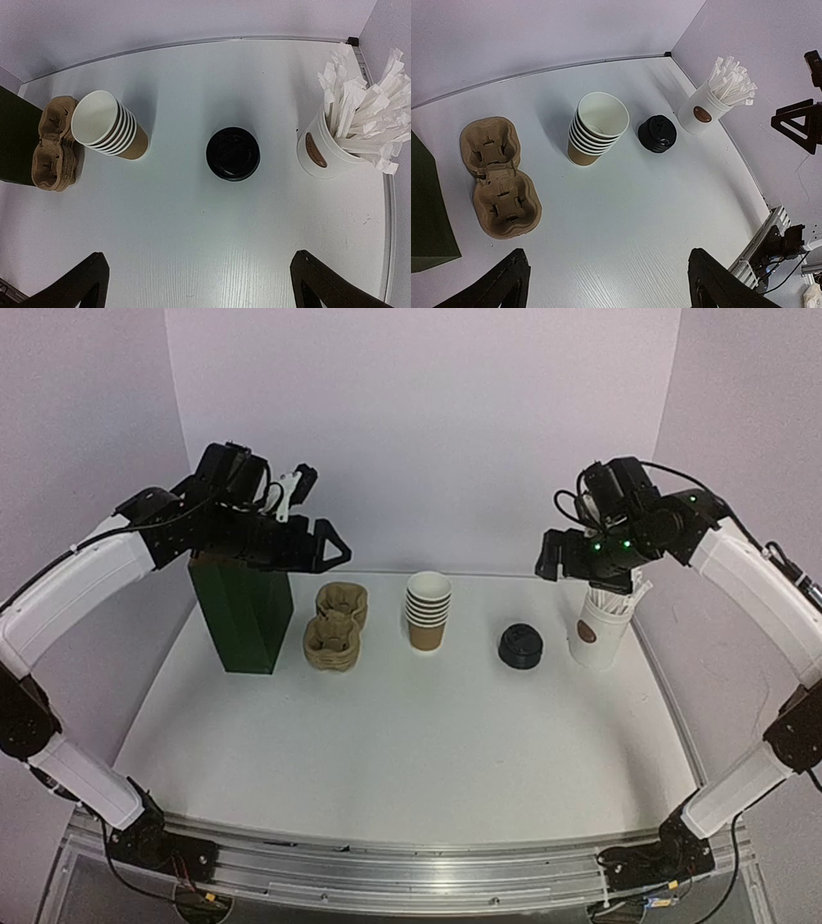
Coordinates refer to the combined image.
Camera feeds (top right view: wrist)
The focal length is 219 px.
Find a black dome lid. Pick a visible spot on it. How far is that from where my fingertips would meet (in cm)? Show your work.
Where the fingertips would meet: pixel (609, 262), depth ≈ 9.3 cm
Black dome lid: pixel (658, 134), depth ≈ 52.2 cm
Ahead = object depth − fingertip depth = 52.2 − 9.3 = 42.9 cm
Right of the fingertips ≈ 11.6 cm
Down from the fingertips ≈ -9.1 cm
Total distance = √(ahead² + right² + down²) = √(42.9² + 11.6² + (-9.1)²) = 45.4 cm
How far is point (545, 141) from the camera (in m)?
0.47
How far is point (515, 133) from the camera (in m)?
0.36
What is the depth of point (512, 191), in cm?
35.6
